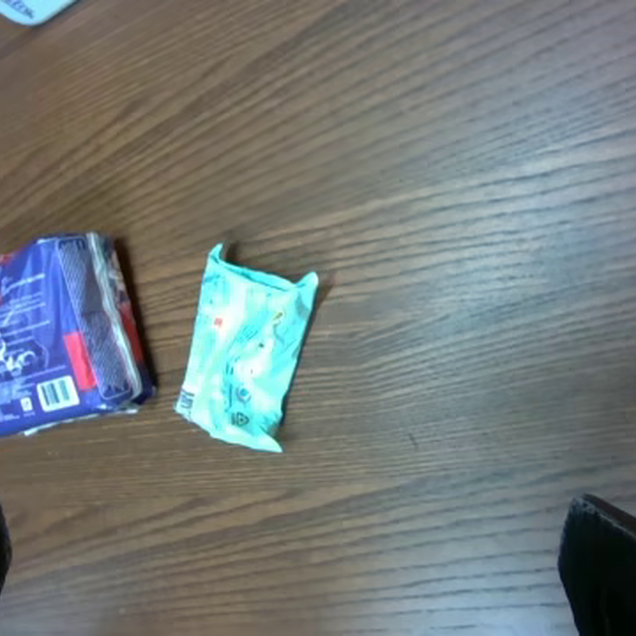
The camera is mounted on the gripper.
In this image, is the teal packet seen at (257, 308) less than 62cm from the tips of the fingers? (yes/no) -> yes
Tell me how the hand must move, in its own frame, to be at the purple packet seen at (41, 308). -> left 15.9cm, down 8.0cm, forward 27.0cm
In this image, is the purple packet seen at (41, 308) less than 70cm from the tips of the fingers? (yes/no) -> yes
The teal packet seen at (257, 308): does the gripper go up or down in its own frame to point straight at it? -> down
